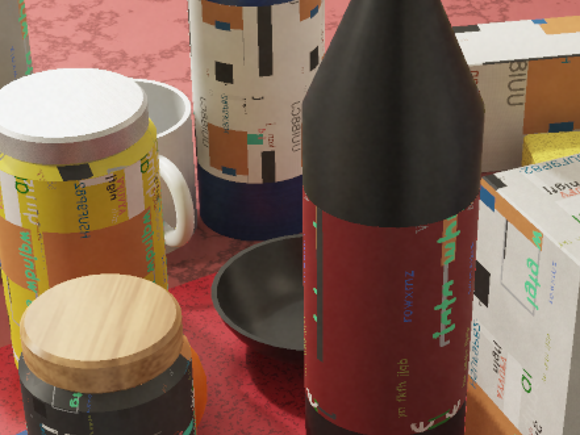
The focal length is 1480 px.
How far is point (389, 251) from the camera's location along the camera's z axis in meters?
0.609

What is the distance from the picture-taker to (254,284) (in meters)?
0.812

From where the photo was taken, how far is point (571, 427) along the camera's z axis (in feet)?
1.705

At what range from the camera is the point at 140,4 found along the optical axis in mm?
1192

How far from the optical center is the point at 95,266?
0.704 metres

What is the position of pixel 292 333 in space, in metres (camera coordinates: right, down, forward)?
(0.001, 0.062, 0.791)

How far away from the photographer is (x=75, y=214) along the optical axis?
2.257ft

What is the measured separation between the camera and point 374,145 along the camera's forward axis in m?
0.586

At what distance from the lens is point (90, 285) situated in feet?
1.880

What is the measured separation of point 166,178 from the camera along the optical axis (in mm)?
821
